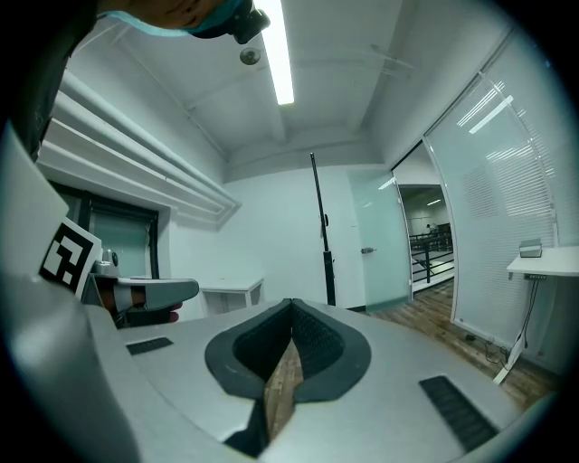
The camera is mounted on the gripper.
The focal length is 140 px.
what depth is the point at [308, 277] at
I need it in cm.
Depth: 203.4 centimetres.

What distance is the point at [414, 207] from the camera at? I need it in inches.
Approximately 82.6 inches.

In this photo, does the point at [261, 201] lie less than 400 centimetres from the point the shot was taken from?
yes

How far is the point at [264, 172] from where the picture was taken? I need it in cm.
239.2 centimetres, roughly.

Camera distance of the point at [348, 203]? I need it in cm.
The point at [348, 203] sits about 207.6 centimetres away.

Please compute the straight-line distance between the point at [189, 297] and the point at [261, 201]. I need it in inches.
Somewhere around 88.0 inches.

